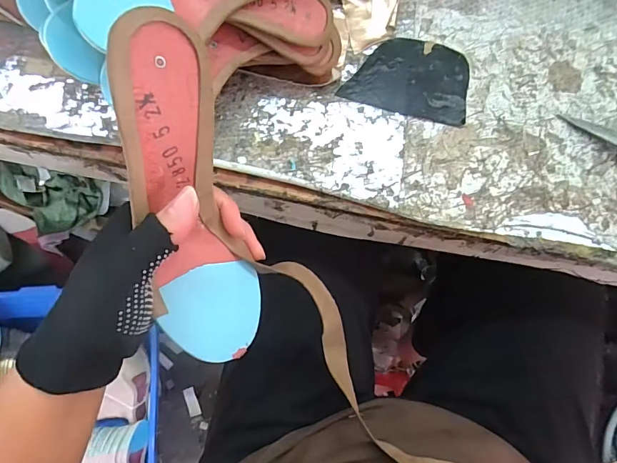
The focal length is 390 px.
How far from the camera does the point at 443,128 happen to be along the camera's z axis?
360 mm

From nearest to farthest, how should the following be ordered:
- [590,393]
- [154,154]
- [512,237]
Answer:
1. [154,154]
2. [512,237]
3. [590,393]

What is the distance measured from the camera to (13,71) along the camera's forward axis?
1.214ft

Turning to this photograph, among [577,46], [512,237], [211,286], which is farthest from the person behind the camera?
[577,46]

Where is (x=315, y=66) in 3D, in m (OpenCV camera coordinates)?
(0.007, -0.148, 0.354)

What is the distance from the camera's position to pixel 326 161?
0.353m

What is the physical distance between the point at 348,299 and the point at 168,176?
29.5 cm

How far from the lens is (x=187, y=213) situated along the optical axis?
0.201m

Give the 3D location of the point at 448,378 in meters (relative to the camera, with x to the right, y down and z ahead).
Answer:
(0.171, 0.179, 0.481)

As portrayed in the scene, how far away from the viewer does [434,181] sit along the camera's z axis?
1.144 ft

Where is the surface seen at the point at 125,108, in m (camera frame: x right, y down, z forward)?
(-0.086, -0.058, 0.185)

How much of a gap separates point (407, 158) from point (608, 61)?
0.223m

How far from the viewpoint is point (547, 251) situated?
0.341 meters

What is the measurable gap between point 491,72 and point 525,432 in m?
0.373

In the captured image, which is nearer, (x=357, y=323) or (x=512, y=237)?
(x=512, y=237)

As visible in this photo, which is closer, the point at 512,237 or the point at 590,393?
the point at 512,237

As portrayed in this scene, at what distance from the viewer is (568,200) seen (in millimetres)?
345

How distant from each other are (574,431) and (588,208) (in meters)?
0.241

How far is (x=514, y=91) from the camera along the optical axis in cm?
36.9

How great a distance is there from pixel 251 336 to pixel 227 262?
0.058 m

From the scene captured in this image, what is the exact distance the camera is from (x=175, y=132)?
0.207 m

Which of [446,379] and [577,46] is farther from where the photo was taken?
[446,379]

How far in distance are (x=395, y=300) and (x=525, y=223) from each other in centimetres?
65.8
